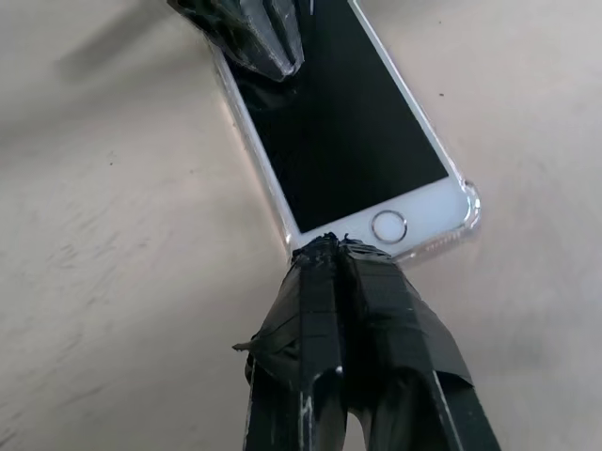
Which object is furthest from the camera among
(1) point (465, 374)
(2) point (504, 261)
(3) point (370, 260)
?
(2) point (504, 261)

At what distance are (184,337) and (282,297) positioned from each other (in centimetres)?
4.1

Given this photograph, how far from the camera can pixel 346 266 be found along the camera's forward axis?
80mm

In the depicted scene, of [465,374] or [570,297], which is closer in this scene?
[465,374]

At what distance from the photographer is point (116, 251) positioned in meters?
0.108

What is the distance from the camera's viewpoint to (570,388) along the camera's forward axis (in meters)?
0.094

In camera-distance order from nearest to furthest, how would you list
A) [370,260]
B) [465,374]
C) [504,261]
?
[465,374], [370,260], [504,261]

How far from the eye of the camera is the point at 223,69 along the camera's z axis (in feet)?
0.406

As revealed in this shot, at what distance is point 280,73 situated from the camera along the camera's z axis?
119 millimetres

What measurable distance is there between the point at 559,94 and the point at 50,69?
0.174 metres

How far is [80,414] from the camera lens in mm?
94

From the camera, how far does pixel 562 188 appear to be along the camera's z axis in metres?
0.113

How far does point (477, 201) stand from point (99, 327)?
11.5 cm

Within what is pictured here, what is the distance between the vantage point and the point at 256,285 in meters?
0.104

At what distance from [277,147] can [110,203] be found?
0.054 m

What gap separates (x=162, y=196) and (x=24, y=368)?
59 mm

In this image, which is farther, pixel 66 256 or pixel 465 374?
pixel 66 256

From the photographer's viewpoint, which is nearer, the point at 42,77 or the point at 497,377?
the point at 497,377

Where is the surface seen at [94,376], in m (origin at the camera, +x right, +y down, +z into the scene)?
(-0.053, 0.040, 0.097)

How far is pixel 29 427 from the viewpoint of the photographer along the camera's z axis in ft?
0.307

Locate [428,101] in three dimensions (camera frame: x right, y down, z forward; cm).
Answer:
(4.3, -4.1, 12.1)

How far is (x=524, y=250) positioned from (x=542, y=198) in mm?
19

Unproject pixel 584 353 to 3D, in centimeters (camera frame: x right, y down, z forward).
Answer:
(7.6, 3.4, 9.7)
